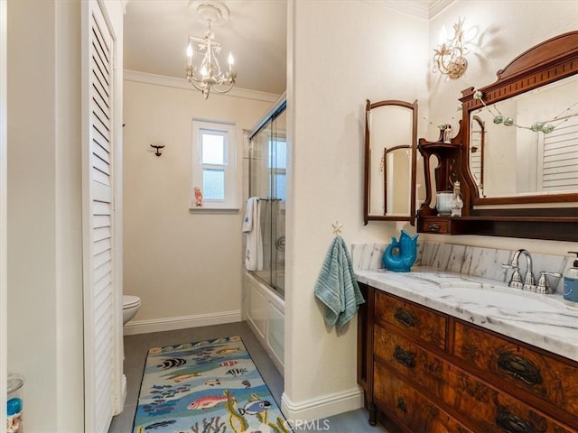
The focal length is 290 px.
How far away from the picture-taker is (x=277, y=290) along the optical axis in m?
2.41

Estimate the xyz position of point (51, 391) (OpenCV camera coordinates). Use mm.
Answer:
(-919, 681, 1133)

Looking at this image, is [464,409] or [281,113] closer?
[464,409]

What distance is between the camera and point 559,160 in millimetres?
1304

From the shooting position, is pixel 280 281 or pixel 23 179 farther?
pixel 280 281

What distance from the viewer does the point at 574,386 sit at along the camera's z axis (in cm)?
81

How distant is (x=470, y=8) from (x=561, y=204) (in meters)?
1.27

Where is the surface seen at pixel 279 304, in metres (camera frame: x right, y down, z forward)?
(-0.07, 0.67, 2.21)

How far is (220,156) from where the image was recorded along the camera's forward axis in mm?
3307

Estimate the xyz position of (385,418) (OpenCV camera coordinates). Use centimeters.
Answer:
(56, 117, 169)

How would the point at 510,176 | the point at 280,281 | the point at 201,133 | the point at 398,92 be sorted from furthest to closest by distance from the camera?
the point at 201,133 > the point at 280,281 > the point at 398,92 > the point at 510,176

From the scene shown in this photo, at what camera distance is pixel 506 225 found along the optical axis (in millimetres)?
1501

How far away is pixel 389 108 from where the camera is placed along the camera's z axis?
180 cm

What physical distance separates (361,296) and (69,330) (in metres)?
1.42

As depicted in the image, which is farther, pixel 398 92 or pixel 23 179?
pixel 398 92

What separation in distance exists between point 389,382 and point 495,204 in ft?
3.59

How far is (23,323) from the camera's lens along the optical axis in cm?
110

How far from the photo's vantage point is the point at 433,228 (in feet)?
5.64

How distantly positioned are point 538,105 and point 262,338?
8.20 feet

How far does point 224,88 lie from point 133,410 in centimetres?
291

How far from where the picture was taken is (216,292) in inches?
127

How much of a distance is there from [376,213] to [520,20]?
47.4 inches

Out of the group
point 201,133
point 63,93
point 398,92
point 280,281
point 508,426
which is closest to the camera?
point 508,426
